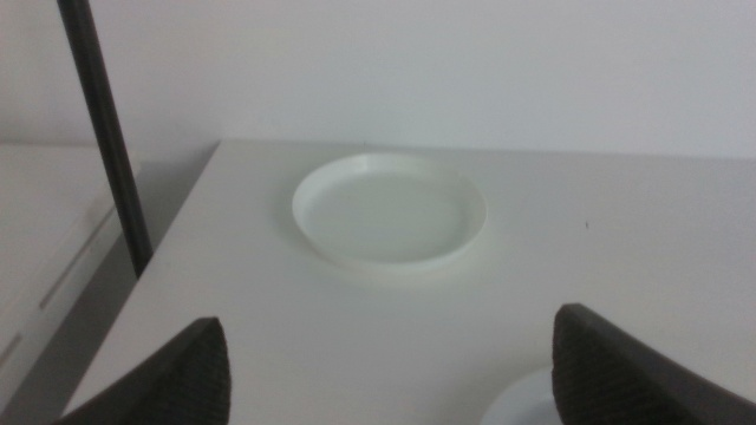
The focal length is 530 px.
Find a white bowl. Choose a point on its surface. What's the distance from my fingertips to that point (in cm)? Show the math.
Where the fingertips would meet: pixel (400, 343), depth ≈ 11.9 cm
White bowl: pixel (390, 213), depth ≈ 53.6 cm
Ahead = object depth − fingertip depth = 53.6 − 11.9 = 41.7 cm
Right of the fingertips ≈ 0.3 cm
Down from the fingertips ≈ -3.1 cm
Distance = √(ahead² + right² + down²) = √(41.7² + 0.3² + (-3.1)²) = 41.8 cm
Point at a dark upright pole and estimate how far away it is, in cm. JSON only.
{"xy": [106, 130], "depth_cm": 39.9}
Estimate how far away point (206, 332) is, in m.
0.105
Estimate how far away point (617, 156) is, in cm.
64.4
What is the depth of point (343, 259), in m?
0.462
